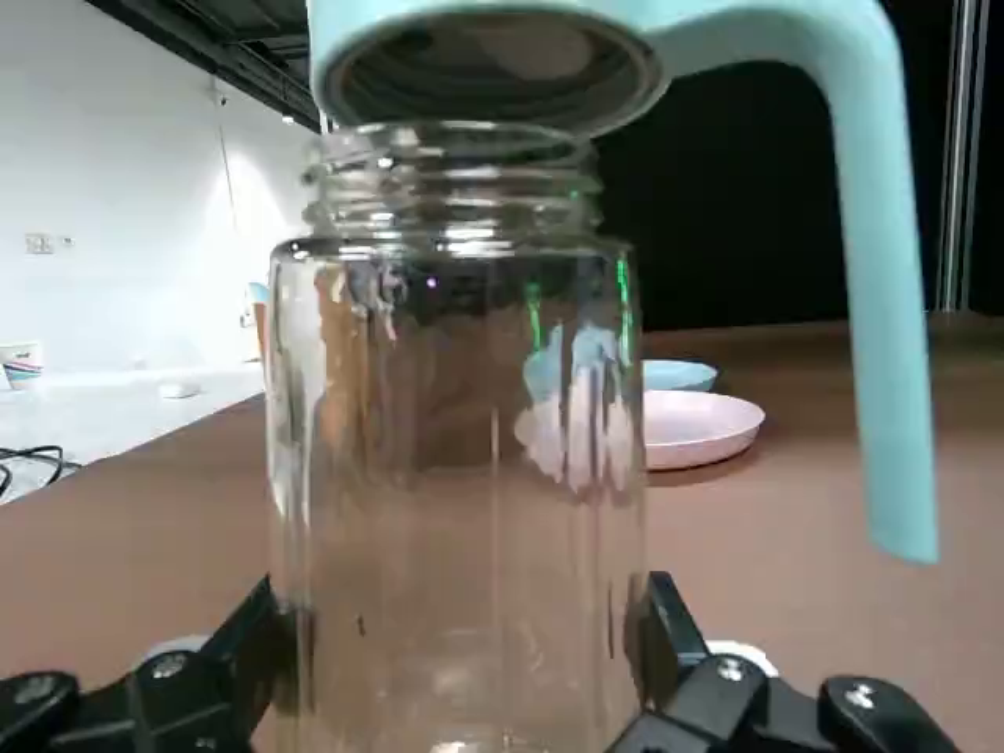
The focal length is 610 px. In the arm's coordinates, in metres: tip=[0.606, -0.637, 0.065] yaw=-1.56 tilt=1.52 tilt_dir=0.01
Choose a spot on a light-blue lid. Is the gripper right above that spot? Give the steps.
Light-blue lid: at (488, 54)
Where the gripper would land: below the image
Offset right in the image ≈ 0.017 m
Offset up in the image ≈ -0.043 m, after correcting for the viewing angle (in raw pixels, the point is above the landing spot)
Image right, in the arm's axes = (cos(yaw), sin(yaw)) = (cos(-1.56), sin(-1.56)) = (0.011, -1.000)
Image up, in the arm's axes = (-sin(yaw), cos(yaw)) = (1.000, 0.011)
Move = offset right × image right + offset up × image up = 0.017 × (0.011, -1.000) + (-0.043) × (1.000, 0.011) = (-0.043, -0.017) m
Target = tip + move = (0.606, -0.637) + (-0.043, -0.017) = (0.563, -0.654) m
Distance to move = √((-0.043)² + (-0.017)²) = 0.046 m
Lined up (within 0.02 m)? 0.046 ≥ 0.02, so no
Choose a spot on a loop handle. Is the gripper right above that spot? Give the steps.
Loop handle: at (879, 283)
Where the gripper would land: below the image
Offset right in the image ≈ 0.070 m
Offset up in the image ≈ -0.054 m, after correcting for the viewing angle (in raw pixels, the point is above the landing spot)
Image right, in the arm's axes = (cos(yaw), sin(yaw)) = (cos(-1.56), sin(-1.56)) = (0.011, -1.000)
Image up, in the arm's axes = (-sin(yaw), cos(yaw)) = (1.000, 0.011)
Move = offset right × image right + offset up × image up = 0.070 × (0.011, -1.000) + (-0.054) × (1.000, 0.011) = (-0.053, -0.071) m
Target = tip + move = (0.606, -0.637) + (-0.053, -0.071) = (0.553, -0.708) m
Distance to move = √((-0.053)² + (-0.071)²) = 0.089 m
Lined up (within 0.02 m)? 0.089 ≥ 0.02, so no
